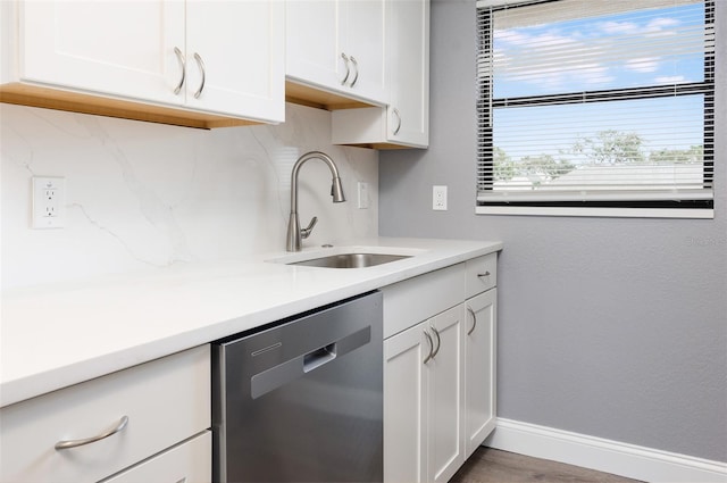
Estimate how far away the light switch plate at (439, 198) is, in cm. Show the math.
Edges: (439, 185), (439, 210)
Actual size ≈ 11.4 cm
Size in pixels = 210 − 185 = 25 px
Focal length ≈ 600 px
Distance = focal length × actual size ÷ size in pixels = 600 × 11.4 ÷ 25 = 273.6 cm
